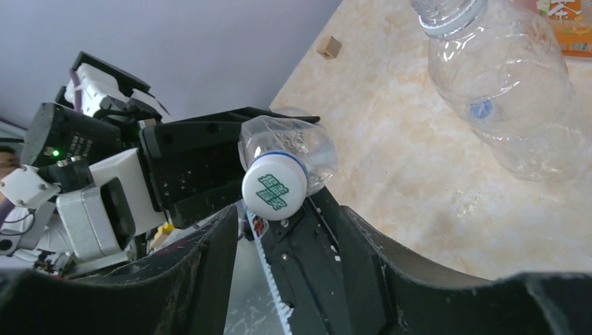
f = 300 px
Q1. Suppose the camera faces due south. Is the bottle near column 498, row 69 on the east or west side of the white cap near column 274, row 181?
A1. West

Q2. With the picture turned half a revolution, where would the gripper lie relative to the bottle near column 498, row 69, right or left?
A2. Right

